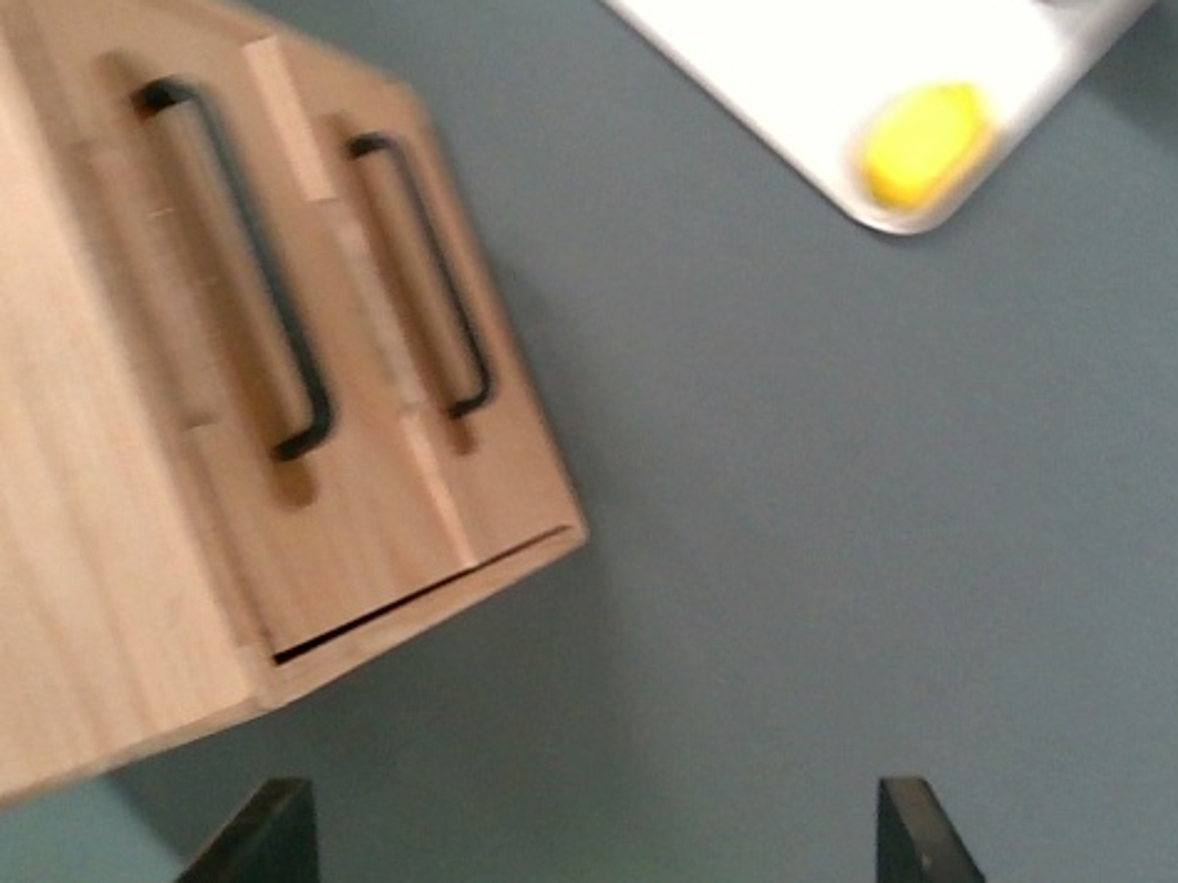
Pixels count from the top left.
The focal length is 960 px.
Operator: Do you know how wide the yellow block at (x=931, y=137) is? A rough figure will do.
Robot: Approximately 79 mm
